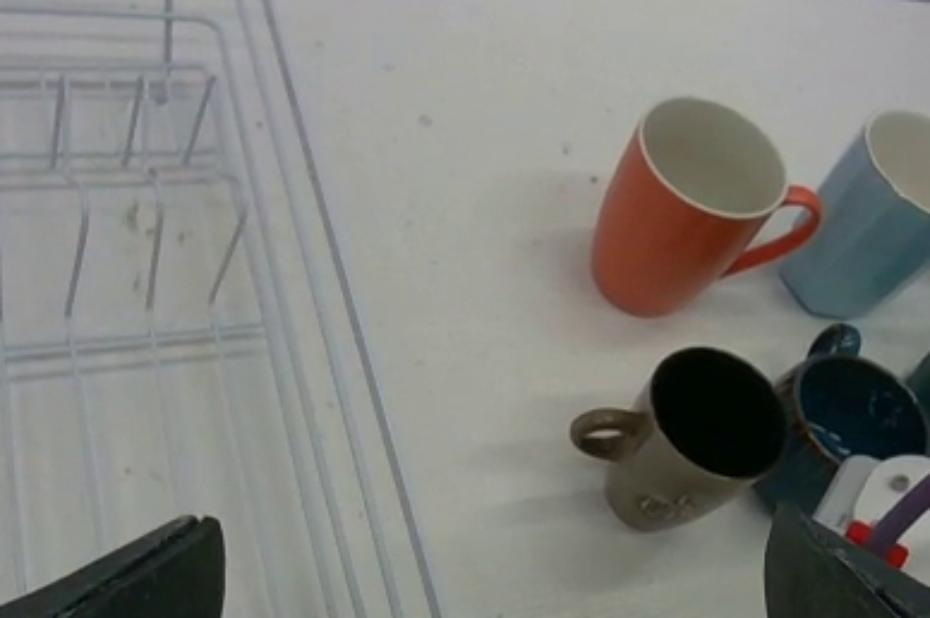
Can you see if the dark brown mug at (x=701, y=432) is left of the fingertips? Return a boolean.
false
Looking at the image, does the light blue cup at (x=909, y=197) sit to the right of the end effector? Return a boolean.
true
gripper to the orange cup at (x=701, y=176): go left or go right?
right
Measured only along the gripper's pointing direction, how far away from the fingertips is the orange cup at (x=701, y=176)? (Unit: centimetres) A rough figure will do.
about 35 cm
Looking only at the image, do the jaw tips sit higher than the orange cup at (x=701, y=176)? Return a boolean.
false
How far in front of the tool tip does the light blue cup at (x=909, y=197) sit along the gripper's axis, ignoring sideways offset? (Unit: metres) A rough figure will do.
about 0.33 m
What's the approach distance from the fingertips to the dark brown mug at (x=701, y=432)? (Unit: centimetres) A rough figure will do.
about 21 cm
